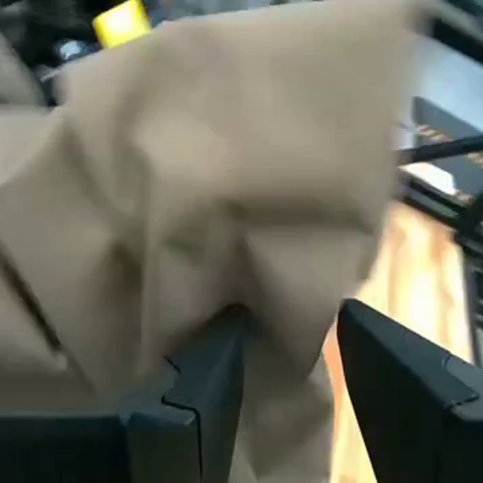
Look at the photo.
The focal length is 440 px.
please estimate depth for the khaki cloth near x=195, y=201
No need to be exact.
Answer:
approx. 4 inches
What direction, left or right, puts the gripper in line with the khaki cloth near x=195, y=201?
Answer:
left
